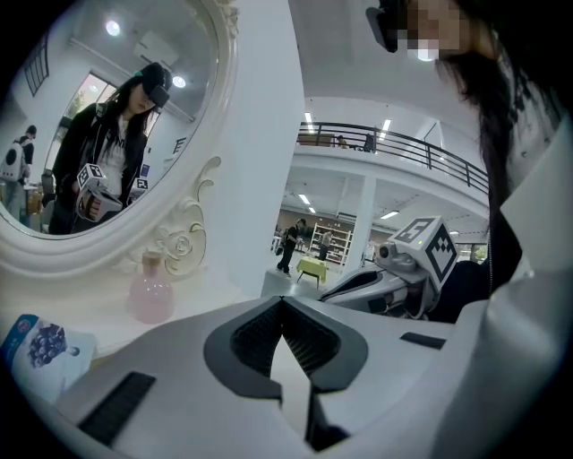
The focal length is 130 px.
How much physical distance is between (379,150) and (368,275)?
3.56 metres

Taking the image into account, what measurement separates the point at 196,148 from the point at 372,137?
3.74 metres

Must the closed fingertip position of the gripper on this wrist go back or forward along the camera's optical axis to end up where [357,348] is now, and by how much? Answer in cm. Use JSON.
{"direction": "back", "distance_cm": 6.9}

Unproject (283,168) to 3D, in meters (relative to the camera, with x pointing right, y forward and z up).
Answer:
(-0.009, 0.783, 0.373)

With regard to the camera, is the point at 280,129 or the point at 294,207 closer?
the point at 280,129

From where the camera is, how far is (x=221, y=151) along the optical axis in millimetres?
310

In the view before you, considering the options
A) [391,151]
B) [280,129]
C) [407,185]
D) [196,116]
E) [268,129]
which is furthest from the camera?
[391,151]

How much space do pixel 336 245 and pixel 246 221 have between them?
14.477 ft

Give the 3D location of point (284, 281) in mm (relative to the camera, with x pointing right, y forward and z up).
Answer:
(-13, 2999, -1201)

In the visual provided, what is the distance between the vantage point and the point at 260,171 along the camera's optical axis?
1.763 feet

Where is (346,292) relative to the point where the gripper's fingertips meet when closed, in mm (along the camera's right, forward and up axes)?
(67, 38, -23)

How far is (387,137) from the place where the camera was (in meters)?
2.56

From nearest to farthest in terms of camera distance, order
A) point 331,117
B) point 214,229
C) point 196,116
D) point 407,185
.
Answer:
point 196,116 → point 214,229 → point 407,185 → point 331,117

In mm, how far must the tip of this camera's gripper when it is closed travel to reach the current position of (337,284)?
95

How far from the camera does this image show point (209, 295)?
0.891 feet

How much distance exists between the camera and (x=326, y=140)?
2761 millimetres

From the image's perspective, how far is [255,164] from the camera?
1.609 feet

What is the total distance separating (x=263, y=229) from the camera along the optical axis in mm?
717

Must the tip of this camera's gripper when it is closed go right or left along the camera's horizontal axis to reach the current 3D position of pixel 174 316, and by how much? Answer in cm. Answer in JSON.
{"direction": "left", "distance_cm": 19.8}

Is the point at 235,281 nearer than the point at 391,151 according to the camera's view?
Yes

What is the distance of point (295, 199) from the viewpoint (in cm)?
455.0

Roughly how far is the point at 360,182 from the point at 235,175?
3.10 meters

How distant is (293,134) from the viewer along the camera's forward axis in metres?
0.79

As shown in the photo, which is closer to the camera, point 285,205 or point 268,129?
point 268,129

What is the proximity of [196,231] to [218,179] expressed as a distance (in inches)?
5.95

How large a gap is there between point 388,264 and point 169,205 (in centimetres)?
38.8

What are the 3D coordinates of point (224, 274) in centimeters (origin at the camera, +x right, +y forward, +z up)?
(-22.2, 45.8, -16.5)
